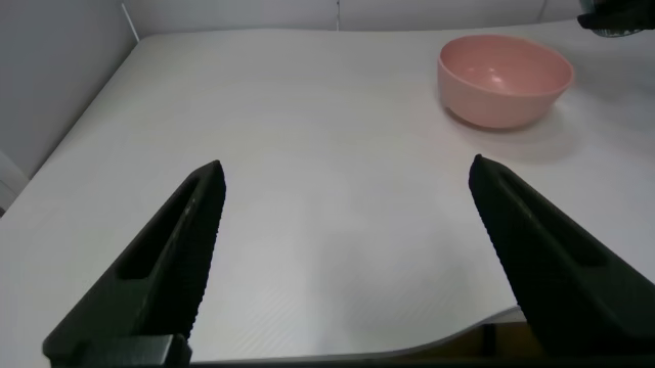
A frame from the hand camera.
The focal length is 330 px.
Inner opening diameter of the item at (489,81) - 0.13 m
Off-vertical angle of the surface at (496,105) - 19°
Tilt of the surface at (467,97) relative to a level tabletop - 69°
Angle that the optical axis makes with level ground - 47°
